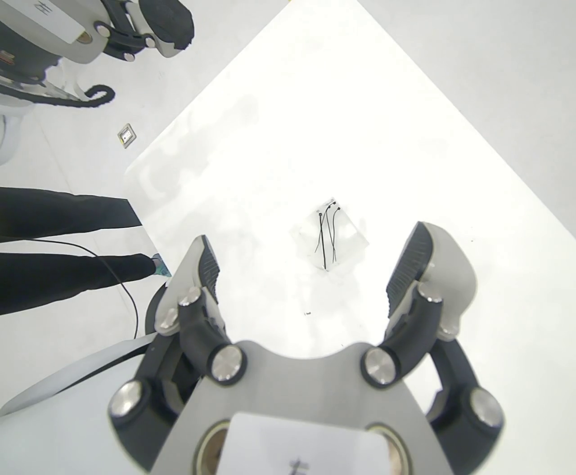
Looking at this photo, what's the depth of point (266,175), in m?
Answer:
Depth: 0.374m.
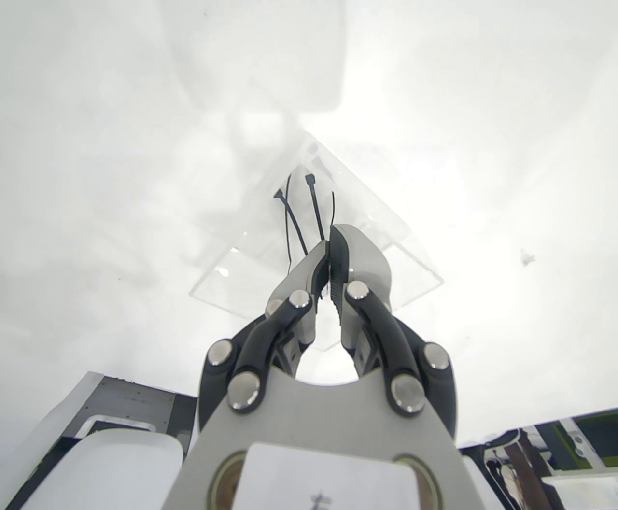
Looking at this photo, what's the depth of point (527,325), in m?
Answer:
Depth: 0.211m.
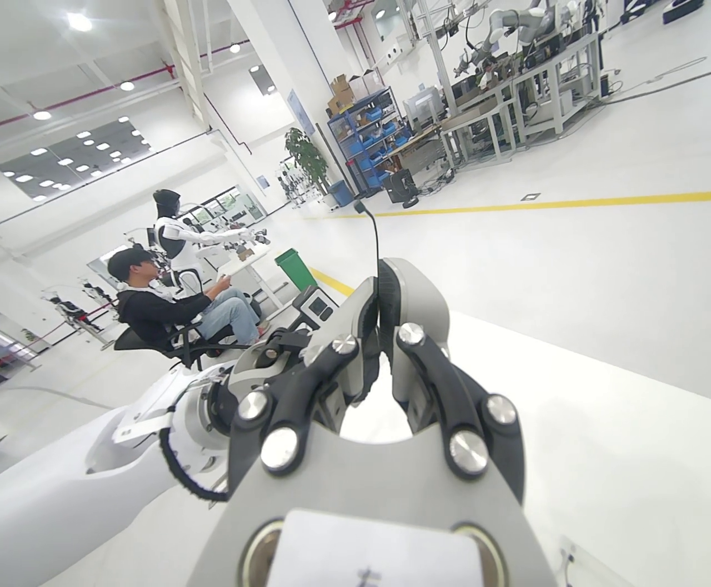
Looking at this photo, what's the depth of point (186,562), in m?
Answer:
Depth: 1.121m.
